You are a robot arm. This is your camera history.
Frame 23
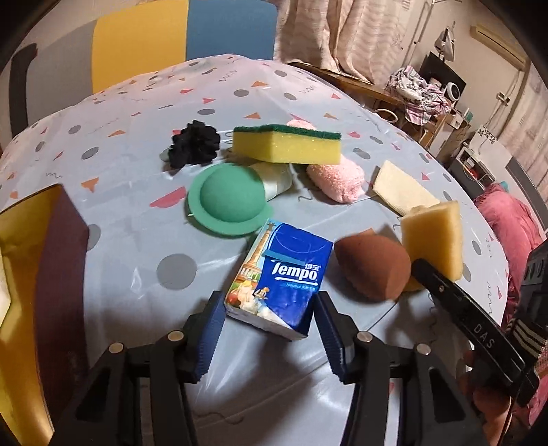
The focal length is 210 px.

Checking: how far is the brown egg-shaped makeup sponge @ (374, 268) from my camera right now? 5.2 inches
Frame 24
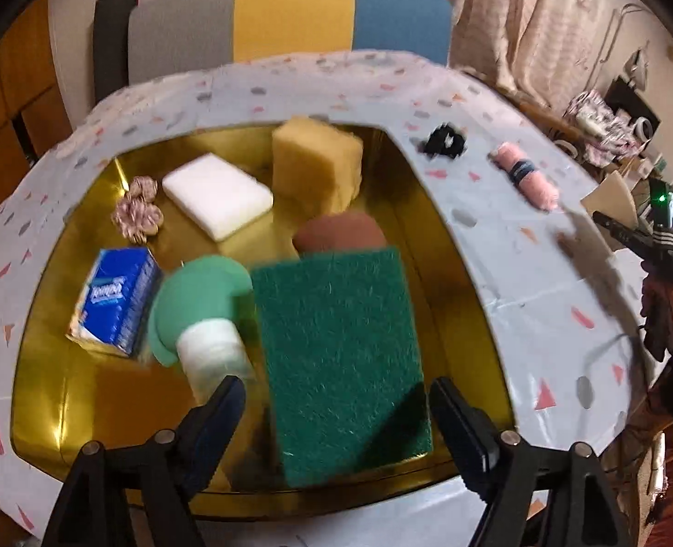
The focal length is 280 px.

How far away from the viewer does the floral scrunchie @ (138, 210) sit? 7.7 inches
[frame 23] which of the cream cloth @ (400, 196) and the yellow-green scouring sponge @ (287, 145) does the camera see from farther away The cream cloth
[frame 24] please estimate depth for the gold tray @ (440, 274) 6.8 inches
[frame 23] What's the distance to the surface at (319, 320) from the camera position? 4.2 inches
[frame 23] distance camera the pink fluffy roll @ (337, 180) 7.7 inches
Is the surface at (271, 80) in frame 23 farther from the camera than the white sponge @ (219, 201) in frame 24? Yes
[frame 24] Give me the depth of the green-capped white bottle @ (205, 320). 5.1 inches
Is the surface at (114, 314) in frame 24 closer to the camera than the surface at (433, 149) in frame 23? Yes
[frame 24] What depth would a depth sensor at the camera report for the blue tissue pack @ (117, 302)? 5.5 inches
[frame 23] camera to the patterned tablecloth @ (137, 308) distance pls 4.7 inches
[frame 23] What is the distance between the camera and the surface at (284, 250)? 5.3 inches
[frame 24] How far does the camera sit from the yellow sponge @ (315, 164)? 7.8 inches
